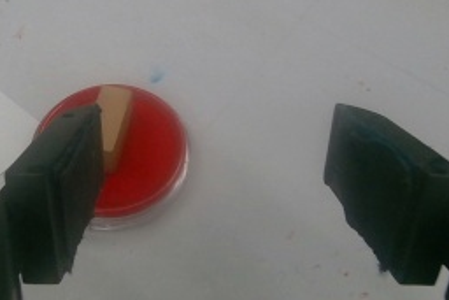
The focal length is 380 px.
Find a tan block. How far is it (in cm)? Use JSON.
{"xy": [116, 123], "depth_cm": 18.0}
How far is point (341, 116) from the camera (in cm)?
9.4
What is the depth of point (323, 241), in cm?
19.1
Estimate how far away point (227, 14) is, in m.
0.279
